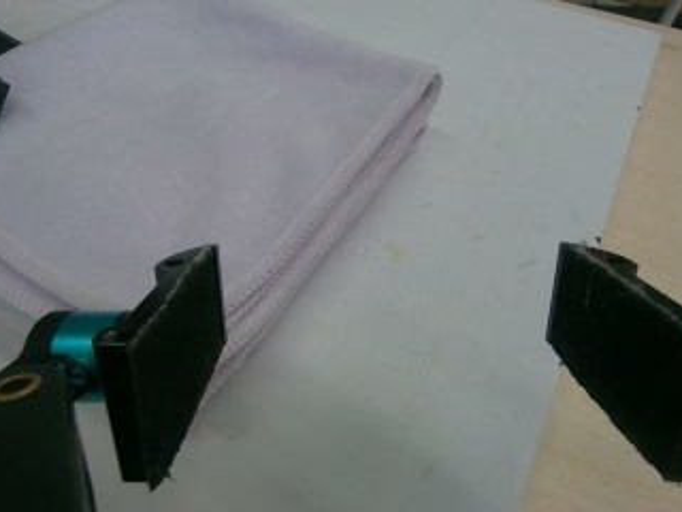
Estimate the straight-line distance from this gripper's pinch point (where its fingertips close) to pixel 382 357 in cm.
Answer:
5.3

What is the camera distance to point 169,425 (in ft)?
0.240

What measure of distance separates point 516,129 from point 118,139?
19.9 cm

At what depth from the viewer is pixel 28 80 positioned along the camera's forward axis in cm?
20.9

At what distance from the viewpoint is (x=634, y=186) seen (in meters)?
0.252

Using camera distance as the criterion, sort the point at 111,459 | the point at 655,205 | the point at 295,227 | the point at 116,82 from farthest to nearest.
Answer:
the point at 655,205, the point at 116,82, the point at 295,227, the point at 111,459

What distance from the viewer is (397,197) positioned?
0.209 metres

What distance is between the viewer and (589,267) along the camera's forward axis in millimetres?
88

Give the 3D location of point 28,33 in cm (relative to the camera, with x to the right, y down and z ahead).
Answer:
(-20.5, -14.6, 30.0)

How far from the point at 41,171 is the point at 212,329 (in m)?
0.134

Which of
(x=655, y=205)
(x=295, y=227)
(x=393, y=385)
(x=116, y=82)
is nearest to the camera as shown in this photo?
(x=393, y=385)

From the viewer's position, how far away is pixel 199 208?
0.177 m

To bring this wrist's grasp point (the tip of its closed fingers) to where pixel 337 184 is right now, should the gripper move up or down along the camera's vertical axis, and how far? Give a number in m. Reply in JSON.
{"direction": "up", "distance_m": 0.035}

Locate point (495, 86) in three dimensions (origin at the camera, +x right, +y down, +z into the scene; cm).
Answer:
(9.3, -10.3, 28.0)

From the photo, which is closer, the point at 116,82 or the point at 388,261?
the point at 388,261

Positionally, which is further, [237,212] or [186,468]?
[237,212]

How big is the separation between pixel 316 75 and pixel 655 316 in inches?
7.53

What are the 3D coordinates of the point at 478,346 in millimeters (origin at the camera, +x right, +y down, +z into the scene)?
(48, 31, 161)

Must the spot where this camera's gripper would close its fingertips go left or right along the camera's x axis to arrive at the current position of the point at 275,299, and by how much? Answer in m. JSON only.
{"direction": "left", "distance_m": 0.030}

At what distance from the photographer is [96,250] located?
6.32 inches

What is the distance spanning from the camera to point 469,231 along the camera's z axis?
0.649 ft

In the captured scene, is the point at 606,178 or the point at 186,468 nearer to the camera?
the point at 186,468

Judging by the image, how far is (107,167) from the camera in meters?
0.186

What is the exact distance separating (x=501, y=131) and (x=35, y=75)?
23.1 centimetres

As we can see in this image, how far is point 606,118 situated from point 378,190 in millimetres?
153

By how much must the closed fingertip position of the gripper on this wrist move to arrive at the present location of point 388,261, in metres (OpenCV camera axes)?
(0.011, -0.004, 0.072)

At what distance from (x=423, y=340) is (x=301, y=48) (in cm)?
15.8
